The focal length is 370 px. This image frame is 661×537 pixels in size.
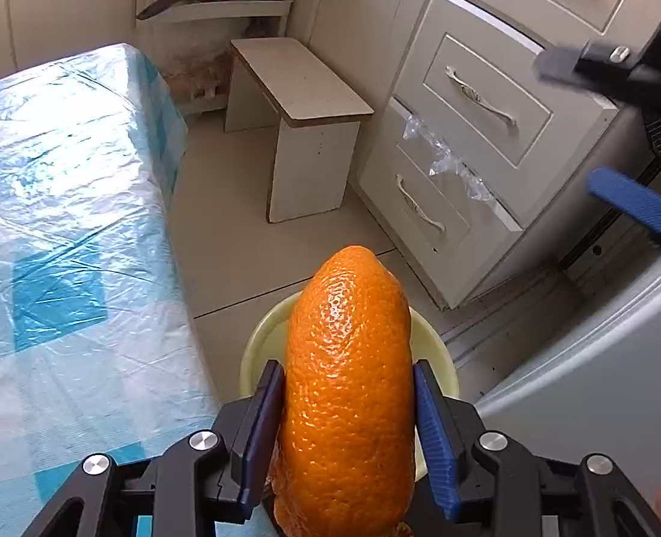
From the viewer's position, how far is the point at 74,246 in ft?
0.53

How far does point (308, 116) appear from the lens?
576 millimetres

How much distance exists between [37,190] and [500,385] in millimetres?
661

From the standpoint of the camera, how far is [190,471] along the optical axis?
0.07m

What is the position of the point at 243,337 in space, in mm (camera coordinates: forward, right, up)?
(607, -148, -116)

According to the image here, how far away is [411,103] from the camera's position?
22.41 inches

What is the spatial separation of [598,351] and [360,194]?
1.961 ft

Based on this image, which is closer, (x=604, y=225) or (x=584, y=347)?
(x=584, y=347)

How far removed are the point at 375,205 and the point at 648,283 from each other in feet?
1.84

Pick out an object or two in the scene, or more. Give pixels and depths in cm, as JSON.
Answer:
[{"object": "yellow bin", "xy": [260, 331], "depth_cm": 34.0}, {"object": "small white stool", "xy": [305, 126], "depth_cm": 58.1}]

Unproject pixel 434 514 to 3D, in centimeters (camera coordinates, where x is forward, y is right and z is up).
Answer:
(47.1, 16.0, -38.4)

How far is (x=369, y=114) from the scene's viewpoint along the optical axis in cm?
62.7

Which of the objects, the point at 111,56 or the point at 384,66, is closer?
the point at 111,56

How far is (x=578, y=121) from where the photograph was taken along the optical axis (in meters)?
0.34

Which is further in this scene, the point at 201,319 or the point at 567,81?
the point at 201,319

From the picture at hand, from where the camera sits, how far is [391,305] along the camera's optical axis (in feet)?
0.40

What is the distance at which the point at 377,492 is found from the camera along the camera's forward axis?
0.279ft

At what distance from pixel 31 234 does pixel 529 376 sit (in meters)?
0.51
